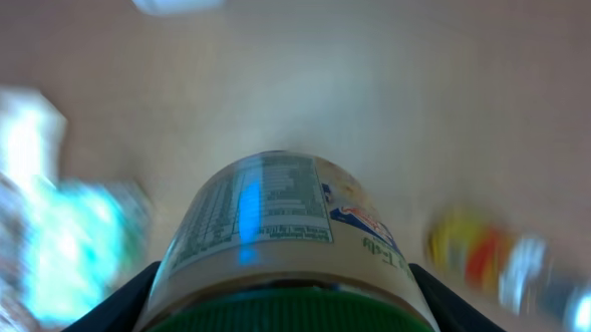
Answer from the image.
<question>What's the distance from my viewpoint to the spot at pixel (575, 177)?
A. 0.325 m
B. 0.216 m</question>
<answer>A. 0.325 m</answer>
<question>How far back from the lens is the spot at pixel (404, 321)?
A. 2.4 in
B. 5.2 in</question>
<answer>A. 2.4 in</answer>
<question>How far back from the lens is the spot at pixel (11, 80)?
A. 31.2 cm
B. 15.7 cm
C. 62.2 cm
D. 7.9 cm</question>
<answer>A. 31.2 cm</answer>
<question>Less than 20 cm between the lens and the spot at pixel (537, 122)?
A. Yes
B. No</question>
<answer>B. No</answer>
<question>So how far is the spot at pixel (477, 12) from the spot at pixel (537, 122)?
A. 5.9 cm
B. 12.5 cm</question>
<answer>B. 12.5 cm</answer>
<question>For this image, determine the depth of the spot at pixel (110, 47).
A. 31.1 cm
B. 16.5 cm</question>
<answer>A. 31.1 cm</answer>
